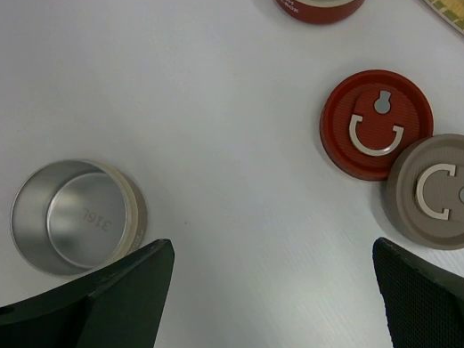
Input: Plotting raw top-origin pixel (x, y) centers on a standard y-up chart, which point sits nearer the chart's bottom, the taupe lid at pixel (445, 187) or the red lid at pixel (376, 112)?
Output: the red lid
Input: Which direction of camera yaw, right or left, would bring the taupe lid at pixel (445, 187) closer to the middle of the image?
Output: right
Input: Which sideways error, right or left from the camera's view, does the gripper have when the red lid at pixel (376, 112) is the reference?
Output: left
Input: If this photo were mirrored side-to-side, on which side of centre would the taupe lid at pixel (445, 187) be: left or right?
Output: left
